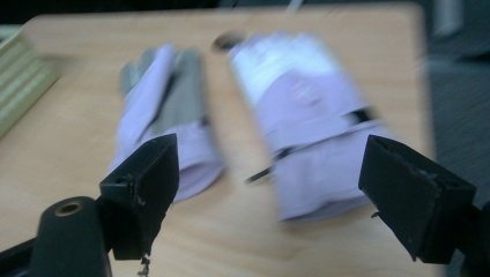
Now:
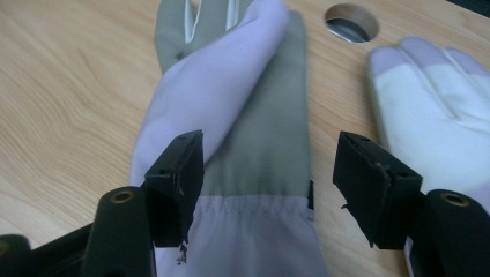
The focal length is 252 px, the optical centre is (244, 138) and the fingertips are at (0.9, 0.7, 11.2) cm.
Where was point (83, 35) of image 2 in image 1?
[88, 102]
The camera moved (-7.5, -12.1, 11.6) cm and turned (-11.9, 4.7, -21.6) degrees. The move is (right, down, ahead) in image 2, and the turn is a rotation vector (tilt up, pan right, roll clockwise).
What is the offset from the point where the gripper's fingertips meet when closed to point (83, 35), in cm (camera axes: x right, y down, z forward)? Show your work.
In image 1: (88, 102)
Lens distortion: small
Corrected for the turn = (88, 102) rotated by (11.9, -4.7, 21.6) degrees = (83, -25)
Disparity in y = -25 − 35 = -60 px
Pixels from centre = -25 − 138 = -163 px
Depth = (focal length × move down − pixels from centre × move ahead) ÷ disparity = (252 × (-12.1) − (-163) × 11.6) ÷ (-60) = (-3049.2 − (-1890.8)) ÷ (-60) = -1158.4 ÷ (-60) = 19.3 cm
Right of the camera ≈ -12.5 cm
Down from the camera ≈ -8.0 cm
Offset = (right, down, depth) − fingertips = (-12.5, -8.0, 19.3) − (0.9, 0.7, 11.2) = (-13.4, -8.7, 8.1) cm
Would the fingertips close on that exact spot? no
